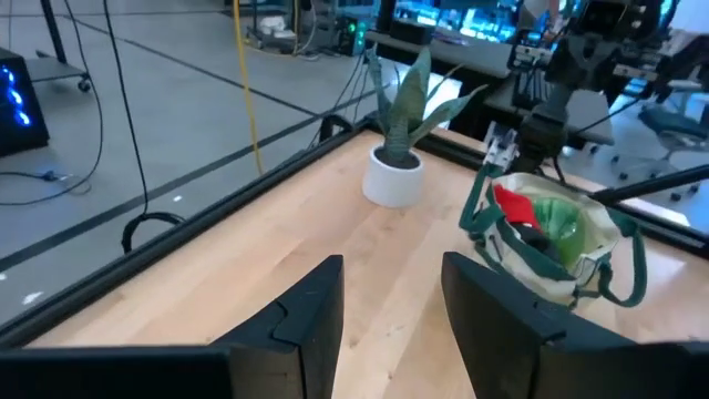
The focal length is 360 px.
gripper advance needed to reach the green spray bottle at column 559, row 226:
31.2 cm
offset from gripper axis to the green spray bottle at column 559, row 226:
right 24.1 cm, then down 12.4 cm
